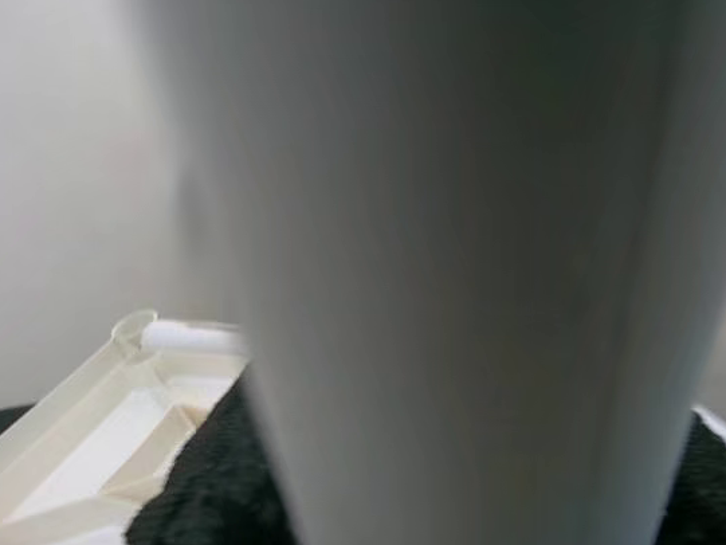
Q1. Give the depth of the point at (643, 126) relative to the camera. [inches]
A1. about 1.7 in

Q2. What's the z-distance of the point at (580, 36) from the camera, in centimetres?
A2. about 4.0 cm

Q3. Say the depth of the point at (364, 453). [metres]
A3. about 0.062 m

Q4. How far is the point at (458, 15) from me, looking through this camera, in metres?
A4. about 0.042 m

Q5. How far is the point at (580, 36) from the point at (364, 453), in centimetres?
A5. about 4.7 cm

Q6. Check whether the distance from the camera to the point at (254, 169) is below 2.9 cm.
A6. no

